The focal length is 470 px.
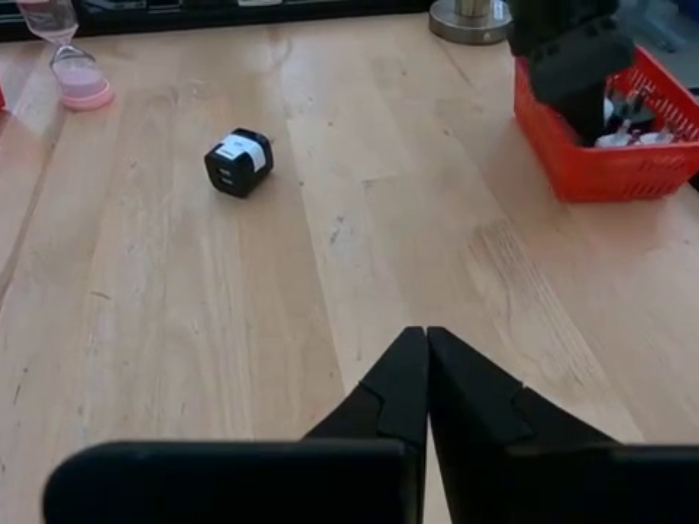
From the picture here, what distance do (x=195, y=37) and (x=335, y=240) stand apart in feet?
1.176

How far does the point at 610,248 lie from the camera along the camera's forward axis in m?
0.310

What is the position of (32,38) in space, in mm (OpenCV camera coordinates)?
(-344, -243, 531)

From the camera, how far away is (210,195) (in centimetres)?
35.3

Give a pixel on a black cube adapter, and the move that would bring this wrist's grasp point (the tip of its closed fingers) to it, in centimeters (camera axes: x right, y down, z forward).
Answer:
[238,160], offset (-9.4, -8.9, 22.3)

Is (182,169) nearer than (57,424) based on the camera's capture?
No

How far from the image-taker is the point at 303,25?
55.4 cm

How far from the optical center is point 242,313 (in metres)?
0.282

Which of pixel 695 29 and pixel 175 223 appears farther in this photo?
pixel 695 29

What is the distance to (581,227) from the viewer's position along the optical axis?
0.324 meters

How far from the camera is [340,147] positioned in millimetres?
391

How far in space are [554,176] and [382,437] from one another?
33.3cm

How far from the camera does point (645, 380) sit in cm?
24.4

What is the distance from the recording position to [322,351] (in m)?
0.263

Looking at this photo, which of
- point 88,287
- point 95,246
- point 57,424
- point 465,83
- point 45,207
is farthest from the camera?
point 465,83

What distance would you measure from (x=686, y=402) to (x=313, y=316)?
0.208 metres

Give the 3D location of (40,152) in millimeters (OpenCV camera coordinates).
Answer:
(-249, -89, 392)

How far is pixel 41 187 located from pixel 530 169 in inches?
14.76
